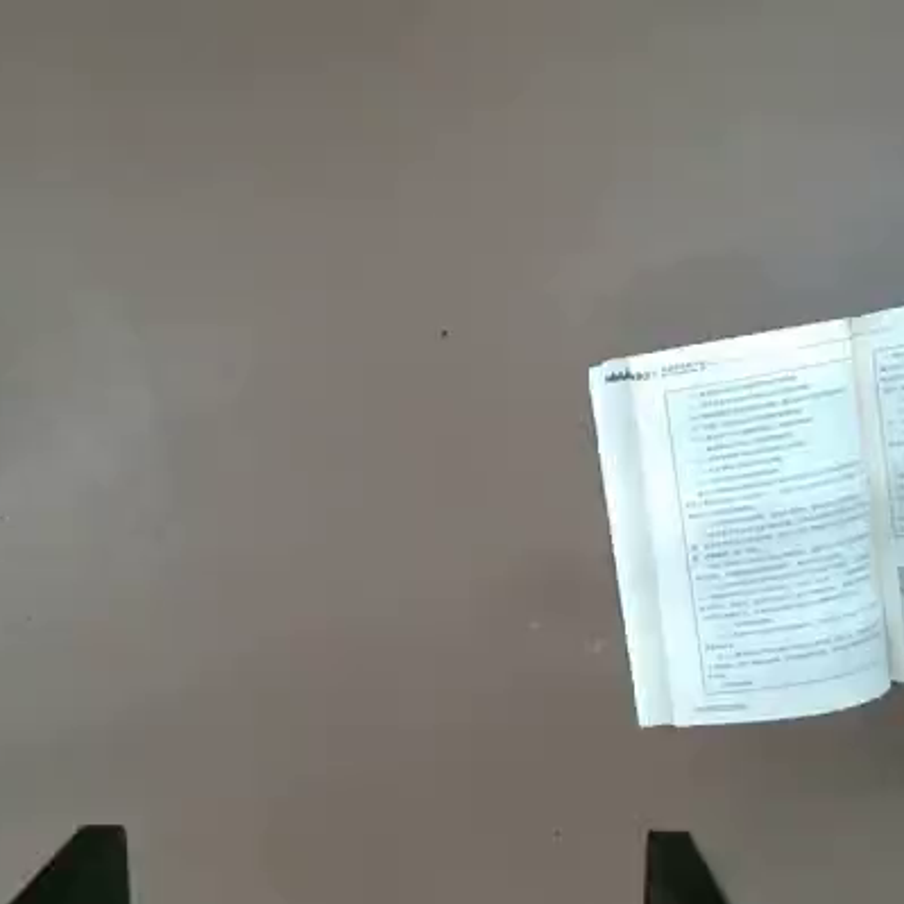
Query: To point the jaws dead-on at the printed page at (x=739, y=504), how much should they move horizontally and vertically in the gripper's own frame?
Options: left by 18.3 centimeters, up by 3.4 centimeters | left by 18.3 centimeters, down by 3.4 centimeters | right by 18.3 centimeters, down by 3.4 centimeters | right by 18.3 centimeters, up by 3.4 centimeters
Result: right by 18.3 centimeters, up by 3.4 centimeters
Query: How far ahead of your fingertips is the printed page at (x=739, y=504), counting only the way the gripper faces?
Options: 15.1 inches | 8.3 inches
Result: 15.1 inches
